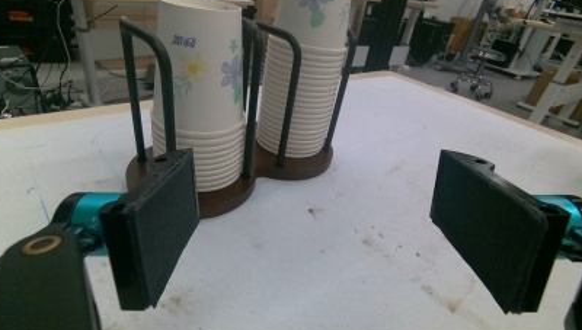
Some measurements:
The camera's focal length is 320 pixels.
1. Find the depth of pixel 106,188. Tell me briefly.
Along the camera's viewing axis, pixel 106,188 is 25.3 centimeters out.
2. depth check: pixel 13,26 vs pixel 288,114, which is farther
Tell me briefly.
Comparing pixel 288,114 and pixel 13,26, the more distant object is pixel 13,26.
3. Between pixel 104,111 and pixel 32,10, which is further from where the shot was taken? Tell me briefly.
For pixel 32,10 versus pixel 104,111, the deeper object is pixel 32,10.
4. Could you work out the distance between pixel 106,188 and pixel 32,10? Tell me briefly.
Going straight from pixel 106,188 to pixel 32,10 covers 252.6 centimeters.
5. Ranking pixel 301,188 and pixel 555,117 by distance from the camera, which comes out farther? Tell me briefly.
Between pixel 301,188 and pixel 555,117, the more distant from the lens is pixel 555,117.
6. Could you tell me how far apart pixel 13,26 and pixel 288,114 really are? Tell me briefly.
Taking depth into account, pixel 13,26 and pixel 288,114 are 261.8 centimeters apart.
